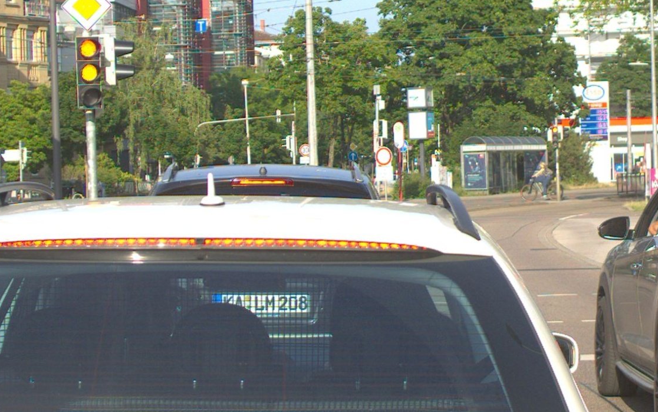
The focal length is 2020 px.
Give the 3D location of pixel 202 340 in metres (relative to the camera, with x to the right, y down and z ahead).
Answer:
(-0.22, 0.23, 3.45)

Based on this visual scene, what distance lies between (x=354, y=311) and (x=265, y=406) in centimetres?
31

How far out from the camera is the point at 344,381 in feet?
11.1

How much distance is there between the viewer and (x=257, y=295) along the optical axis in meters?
3.65

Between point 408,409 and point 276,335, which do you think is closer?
point 276,335

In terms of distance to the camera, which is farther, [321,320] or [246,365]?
[246,365]

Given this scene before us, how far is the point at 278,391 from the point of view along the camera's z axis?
11.4ft

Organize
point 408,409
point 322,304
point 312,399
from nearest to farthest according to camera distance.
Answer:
point 312,399 → point 322,304 → point 408,409

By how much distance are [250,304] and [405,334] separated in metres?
0.31

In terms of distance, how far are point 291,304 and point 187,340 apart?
251mm

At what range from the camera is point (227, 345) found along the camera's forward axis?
3.62m

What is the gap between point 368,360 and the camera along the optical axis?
3704mm

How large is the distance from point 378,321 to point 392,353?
7 cm

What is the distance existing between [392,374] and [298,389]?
8.6 inches

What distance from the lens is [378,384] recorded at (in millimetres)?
3381

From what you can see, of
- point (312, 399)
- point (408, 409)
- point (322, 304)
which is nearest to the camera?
point (312, 399)

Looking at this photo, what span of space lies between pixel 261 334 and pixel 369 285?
225 millimetres

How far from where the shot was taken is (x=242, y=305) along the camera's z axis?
12.0 ft

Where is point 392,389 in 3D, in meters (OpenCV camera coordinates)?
(0.11, 0.31, 3.46)

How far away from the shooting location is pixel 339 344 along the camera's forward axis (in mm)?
3633

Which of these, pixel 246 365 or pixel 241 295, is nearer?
pixel 241 295

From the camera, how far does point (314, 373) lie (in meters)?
3.41

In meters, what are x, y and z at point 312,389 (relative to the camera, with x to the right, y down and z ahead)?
(-0.03, 0.31, 3.42)
